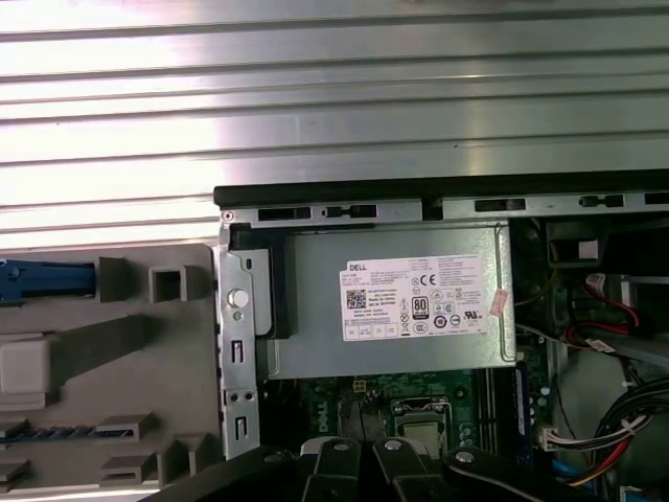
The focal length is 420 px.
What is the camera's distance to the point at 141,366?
0.367 metres

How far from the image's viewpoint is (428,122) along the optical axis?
38.4 centimetres

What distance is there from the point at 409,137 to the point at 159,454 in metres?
0.345

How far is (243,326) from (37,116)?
329mm

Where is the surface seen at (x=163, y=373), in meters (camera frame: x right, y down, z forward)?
(-0.151, 0.104, 0.367)

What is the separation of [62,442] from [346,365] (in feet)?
0.993

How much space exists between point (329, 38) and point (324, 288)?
10.78 inches

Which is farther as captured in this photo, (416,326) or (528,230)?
(528,230)

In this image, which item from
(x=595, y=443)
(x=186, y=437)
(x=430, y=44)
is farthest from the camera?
(x=430, y=44)

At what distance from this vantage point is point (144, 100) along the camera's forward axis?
1.242 ft

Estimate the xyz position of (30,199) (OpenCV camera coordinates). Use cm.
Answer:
(-27.7, -5.3, 37.5)

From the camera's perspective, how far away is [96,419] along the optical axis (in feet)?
1.192

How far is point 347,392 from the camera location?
356 mm

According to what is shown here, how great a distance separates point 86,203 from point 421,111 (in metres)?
0.320

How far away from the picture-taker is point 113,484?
0.341 meters

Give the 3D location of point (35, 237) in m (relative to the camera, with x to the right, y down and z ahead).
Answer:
(-0.272, -0.017, 0.374)

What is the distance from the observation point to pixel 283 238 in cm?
21.3

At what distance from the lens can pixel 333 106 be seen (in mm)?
383

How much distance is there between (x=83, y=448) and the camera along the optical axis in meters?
0.361

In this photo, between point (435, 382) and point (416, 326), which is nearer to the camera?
point (416, 326)

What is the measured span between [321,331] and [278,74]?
0.876ft

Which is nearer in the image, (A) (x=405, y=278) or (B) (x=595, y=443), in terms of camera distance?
(A) (x=405, y=278)

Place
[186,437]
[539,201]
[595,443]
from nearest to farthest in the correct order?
[539,201]
[595,443]
[186,437]
